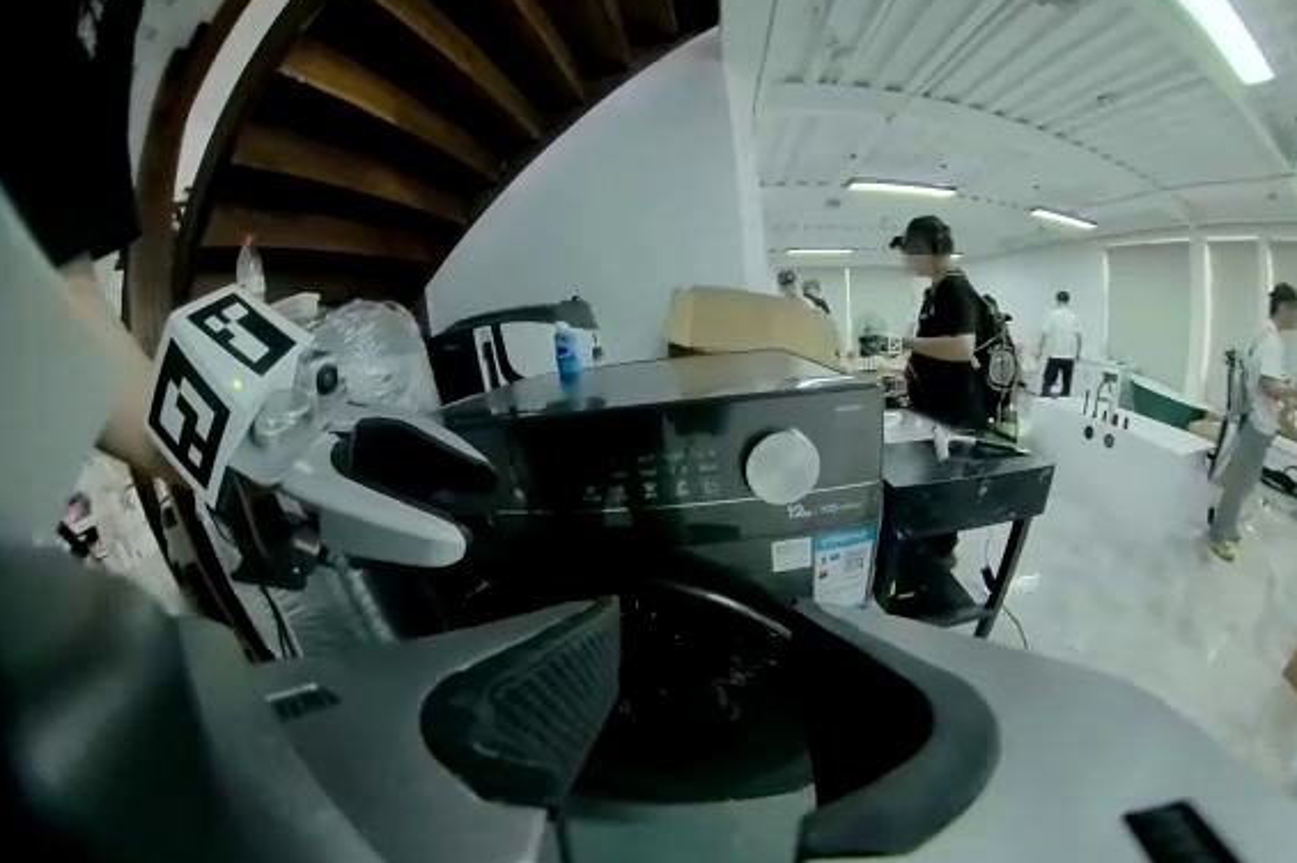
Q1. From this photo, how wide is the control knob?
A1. approximately 6.4 centimeters

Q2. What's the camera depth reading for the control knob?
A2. approximately 28.7 centimeters

